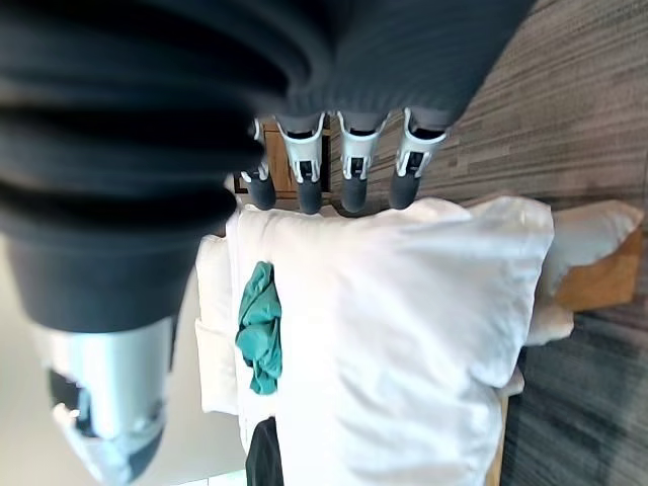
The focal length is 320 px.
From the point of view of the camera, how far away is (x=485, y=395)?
0.402 m

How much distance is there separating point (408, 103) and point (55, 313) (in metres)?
0.094

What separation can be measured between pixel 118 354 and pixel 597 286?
671 millimetres

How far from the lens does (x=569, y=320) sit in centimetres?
40.6

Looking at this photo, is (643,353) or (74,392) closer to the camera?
(74,392)

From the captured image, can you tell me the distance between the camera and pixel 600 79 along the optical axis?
593mm

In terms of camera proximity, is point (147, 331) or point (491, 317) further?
point (491, 317)

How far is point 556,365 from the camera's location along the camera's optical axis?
683 millimetres

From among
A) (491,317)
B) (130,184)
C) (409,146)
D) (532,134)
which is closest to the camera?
(130,184)

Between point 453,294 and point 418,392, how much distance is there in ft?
0.433

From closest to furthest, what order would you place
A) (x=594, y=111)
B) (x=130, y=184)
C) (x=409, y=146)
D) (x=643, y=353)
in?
(x=130, y=184) < (x=409, y=146) < (x=643, y=353) < (x=594, y=111)

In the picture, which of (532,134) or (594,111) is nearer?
(594,111)

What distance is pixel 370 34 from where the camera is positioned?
0.059m

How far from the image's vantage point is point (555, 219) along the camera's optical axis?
1.406 feet

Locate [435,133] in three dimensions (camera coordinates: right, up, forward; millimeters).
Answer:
(45, 44, 113)

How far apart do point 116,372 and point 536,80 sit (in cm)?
93.8

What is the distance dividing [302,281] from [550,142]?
0.624 m

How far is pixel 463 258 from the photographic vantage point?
38.0 centimetres

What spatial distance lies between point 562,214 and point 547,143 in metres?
0.356

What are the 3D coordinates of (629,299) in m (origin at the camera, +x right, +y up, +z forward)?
(0.551, -0.070, 0.545)

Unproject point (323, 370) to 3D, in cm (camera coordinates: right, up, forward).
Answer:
(2.2, -16.3, 46.6)

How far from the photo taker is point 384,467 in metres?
0.434

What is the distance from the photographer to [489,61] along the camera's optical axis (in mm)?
71
